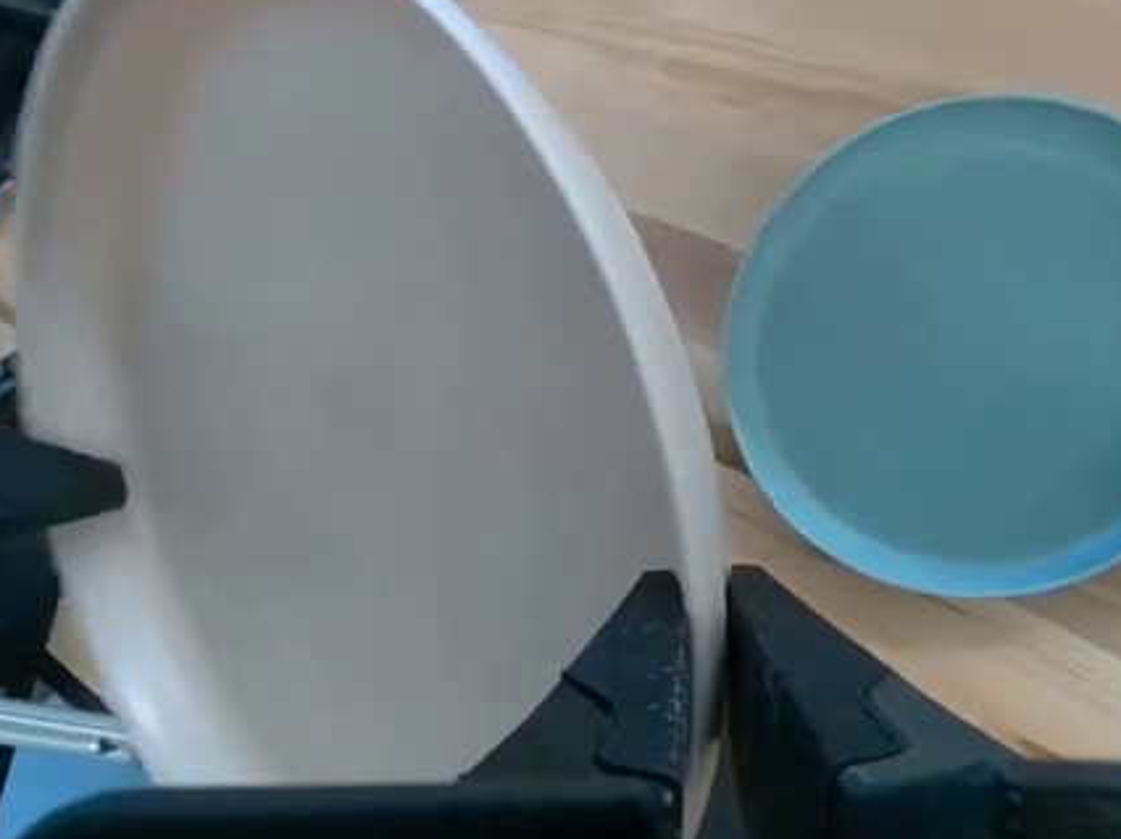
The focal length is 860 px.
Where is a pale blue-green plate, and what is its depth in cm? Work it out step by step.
Pixel: (993, 311)
Edge pixels: (994, 98), (994, 593)
Span in the image = 593 - 98 = 495 px
Real span: about 18.6 cm
Distance from the camera = focal length * real span / span in the image = 860 * 18.6 / 495 = 32.3 cm
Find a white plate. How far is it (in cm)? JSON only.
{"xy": [351, 327], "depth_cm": 15.3}
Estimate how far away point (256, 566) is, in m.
0.19
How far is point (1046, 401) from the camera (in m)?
0.32
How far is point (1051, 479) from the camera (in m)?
0.32
